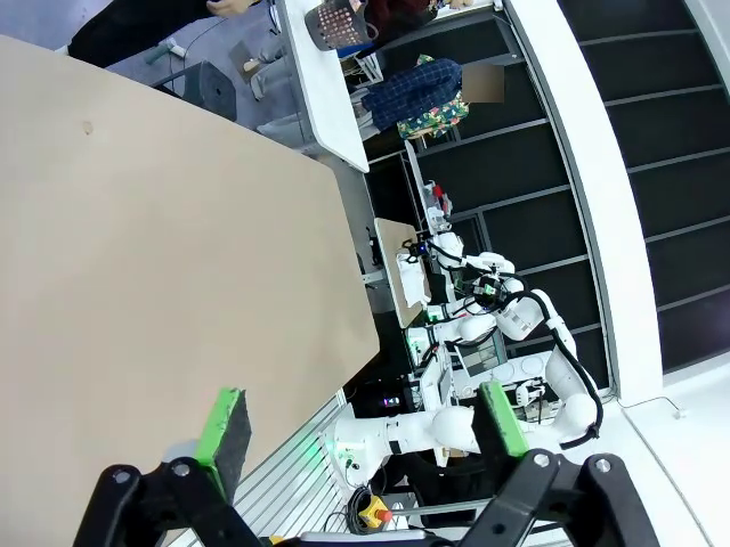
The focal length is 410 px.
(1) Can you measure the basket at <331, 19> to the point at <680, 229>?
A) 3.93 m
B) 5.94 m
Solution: A)
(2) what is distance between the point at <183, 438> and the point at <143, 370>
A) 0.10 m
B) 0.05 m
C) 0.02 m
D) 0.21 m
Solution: A)
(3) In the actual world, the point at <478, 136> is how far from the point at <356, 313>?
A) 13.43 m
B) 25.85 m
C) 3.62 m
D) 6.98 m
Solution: C)
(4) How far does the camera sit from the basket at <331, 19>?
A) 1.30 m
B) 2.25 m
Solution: A)
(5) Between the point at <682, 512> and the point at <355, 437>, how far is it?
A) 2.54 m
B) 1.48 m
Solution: A)
